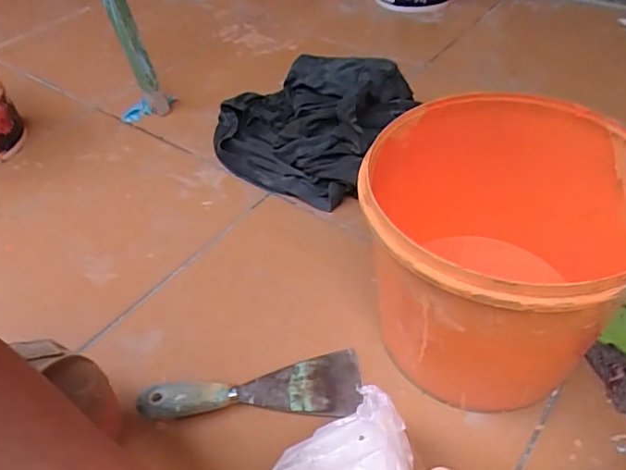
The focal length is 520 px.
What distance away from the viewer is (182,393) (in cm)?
46.5

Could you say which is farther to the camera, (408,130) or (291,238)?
(291,238)

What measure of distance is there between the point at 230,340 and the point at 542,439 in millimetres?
303

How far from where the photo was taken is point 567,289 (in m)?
0.308

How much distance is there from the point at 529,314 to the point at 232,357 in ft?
0.988

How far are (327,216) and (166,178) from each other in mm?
243

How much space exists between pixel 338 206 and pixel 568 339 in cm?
35.5

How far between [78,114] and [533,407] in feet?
2.801

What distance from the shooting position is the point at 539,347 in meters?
0.369

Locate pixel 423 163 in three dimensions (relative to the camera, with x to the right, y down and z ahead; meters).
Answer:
(0.104, -0.067, 0.484)

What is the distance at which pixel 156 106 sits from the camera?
0.859 m

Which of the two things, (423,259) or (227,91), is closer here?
(423,259)

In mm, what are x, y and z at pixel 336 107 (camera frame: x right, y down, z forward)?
(32, -174, 705)

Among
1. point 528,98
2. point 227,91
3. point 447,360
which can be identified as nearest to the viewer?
point 447,360

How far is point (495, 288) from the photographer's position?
314 millimetres

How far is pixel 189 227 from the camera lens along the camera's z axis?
0.661 metres

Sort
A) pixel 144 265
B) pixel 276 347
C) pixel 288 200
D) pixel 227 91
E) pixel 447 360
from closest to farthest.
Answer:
pixel 447 360
pixel 276 347
pixel 144 265
pixel 288 200
pixel 227 91

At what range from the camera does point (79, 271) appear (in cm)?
62.1

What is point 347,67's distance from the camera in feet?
2.471

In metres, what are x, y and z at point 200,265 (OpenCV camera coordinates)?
(-0.133, 0.037, 0.611)

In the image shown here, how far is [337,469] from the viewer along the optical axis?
37.1cm

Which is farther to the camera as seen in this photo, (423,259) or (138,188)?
(138,188)

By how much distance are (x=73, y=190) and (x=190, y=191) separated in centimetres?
17.5
